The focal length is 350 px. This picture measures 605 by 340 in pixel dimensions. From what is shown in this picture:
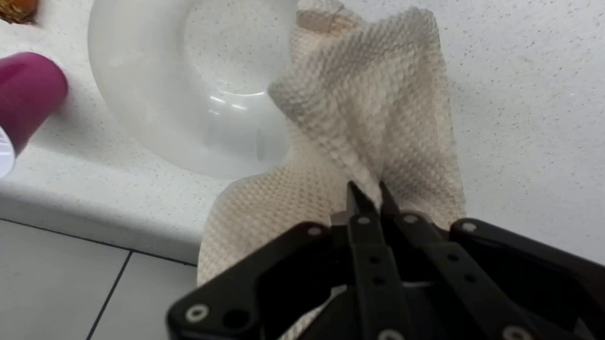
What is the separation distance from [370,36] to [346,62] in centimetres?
1.4

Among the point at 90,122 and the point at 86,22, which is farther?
the point at 90,122

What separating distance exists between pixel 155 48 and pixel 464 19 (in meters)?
0.294

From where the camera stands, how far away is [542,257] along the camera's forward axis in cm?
10.5

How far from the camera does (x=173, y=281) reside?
0.542 meters

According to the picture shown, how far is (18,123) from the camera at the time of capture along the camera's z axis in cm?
30.6

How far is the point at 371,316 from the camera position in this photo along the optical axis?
0.244 ft

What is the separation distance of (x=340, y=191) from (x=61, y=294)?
0.485m

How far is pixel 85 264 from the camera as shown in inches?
20.09

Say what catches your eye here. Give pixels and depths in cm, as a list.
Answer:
- beige towel [362, 117]: 15.8 cm

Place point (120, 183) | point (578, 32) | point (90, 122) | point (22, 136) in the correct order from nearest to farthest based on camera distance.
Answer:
point (22, 136) < point (578, 32) < point (90, 122) < point (120, 183)

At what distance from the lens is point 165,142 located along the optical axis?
1.198 ft

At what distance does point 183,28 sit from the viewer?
341 millimetres

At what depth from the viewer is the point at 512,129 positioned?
0.407 m

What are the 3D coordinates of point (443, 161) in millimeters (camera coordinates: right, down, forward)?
(67, -4, 167)

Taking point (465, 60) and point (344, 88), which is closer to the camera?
point (344, 88)

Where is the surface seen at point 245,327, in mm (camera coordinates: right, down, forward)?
(-13, 35, 80)

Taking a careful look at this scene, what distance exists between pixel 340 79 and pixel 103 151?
0.387 m
